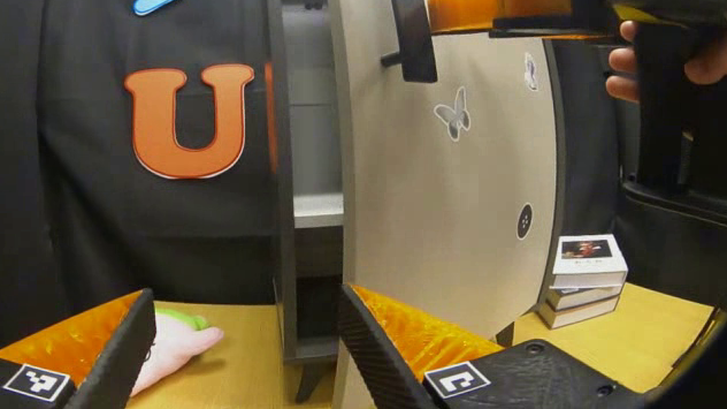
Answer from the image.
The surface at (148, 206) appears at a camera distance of 75.2 cm.
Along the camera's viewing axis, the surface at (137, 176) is 73.2 cm out.
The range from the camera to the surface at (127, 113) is 70.2 cm.
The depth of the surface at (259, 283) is 85.3 cm.
